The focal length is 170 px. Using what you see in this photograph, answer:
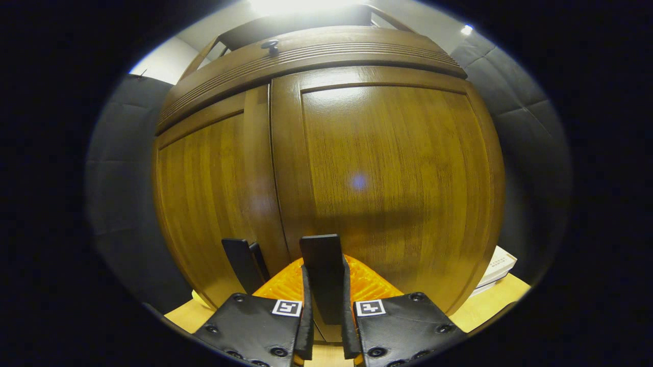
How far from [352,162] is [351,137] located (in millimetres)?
25

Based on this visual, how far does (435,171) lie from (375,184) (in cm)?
6.4

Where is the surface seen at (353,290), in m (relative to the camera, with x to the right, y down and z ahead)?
(0.015, 0.071, 0.080)

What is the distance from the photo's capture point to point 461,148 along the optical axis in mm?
127

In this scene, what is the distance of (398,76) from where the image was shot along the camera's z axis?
12.5 cm

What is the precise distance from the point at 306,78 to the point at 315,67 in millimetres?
22

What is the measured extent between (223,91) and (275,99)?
0.09 metres

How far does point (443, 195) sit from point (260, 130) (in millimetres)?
199

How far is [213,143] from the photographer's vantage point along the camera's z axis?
6.15 inches

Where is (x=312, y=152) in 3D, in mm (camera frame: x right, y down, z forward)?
(-13, -35, 140)

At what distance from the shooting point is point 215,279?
0.17m

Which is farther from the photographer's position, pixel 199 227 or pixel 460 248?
pixel 199 227

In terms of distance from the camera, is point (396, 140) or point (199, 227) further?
point (199, 227)

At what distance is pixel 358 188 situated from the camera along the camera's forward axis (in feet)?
0.46

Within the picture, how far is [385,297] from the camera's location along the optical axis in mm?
69

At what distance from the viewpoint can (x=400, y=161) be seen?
0.14m

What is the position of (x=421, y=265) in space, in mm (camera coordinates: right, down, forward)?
(103, 98, 140)

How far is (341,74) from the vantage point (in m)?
0.13

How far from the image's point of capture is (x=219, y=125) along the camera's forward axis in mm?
154

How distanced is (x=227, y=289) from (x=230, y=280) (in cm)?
3.3
